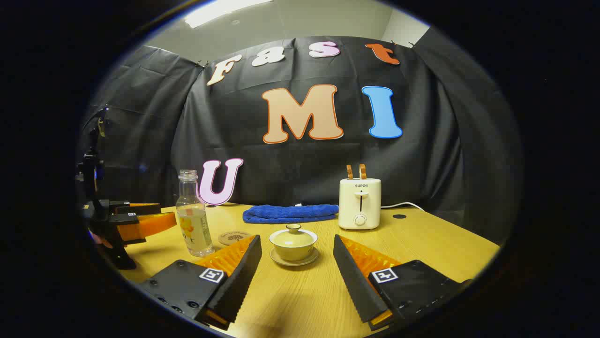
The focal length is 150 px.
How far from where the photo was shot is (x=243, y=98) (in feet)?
2.585

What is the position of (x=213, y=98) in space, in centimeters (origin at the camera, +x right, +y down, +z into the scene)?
(-65.4, -63.2, 86.0)

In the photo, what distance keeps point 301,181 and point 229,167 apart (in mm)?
421

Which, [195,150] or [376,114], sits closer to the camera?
[376,114]

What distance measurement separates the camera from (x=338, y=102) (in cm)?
66.0

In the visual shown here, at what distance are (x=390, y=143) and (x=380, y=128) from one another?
91mm

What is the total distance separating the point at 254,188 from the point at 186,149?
2.129ft

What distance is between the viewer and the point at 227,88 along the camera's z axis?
0.830 metres

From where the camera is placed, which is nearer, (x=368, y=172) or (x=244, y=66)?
(x=368, y=172)

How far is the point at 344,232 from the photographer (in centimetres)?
40.6

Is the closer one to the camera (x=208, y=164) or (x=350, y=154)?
(x=350, y=154)

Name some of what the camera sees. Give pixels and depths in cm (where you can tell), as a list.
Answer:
- worktop [436, 244]
- lidded teacup [293, 243]: 23.4 cm
- toaster [360, 203]: 39.7 cm
- round coaster [234, 237]: 34.1 cm

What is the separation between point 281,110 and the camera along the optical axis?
2.356 feet

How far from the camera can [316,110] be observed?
68.3 cm

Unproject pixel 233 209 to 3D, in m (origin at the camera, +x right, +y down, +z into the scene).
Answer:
(-0.340, 0.209, 0.691)

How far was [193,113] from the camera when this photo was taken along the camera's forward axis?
87.5 centimetres

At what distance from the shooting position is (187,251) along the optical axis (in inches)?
8.97

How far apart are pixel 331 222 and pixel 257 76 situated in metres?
1.052
